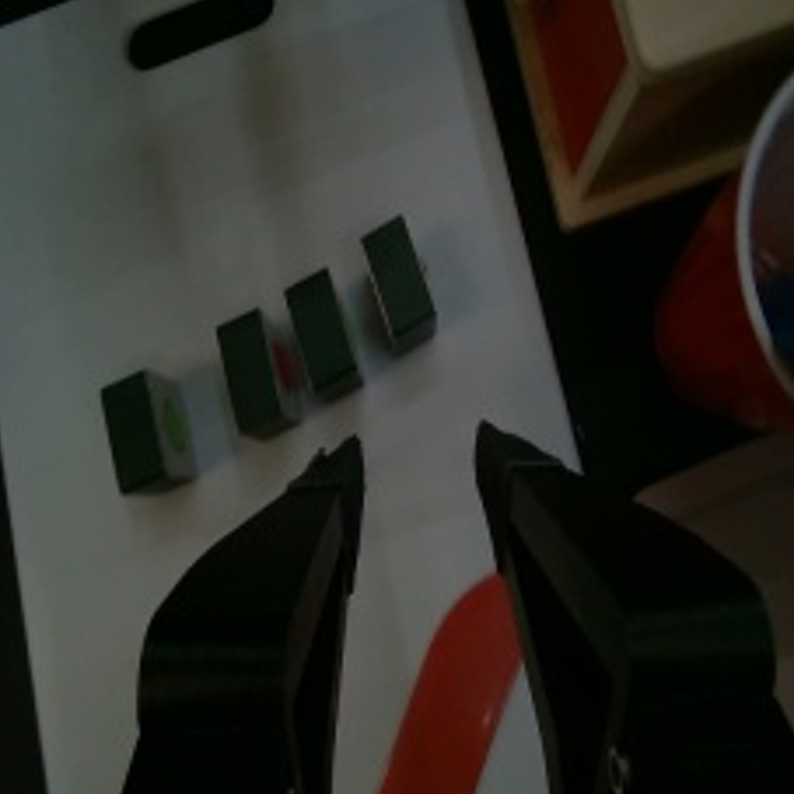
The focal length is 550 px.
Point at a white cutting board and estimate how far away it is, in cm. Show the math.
Position in the image: (120, 215)
Endpoints: (0, 435), (551, 359)
Span in the image = √((551 − 0)² + (435 − 359)²) = 556 px
Actual span ≈ 27.2 cm
Depth = focal length × actual span ÷ span in the image = 550 × 27.2 ÷ 556 = 26.9 cm
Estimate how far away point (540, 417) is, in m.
0.26
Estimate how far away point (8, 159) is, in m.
0.28
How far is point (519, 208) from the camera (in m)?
0.27
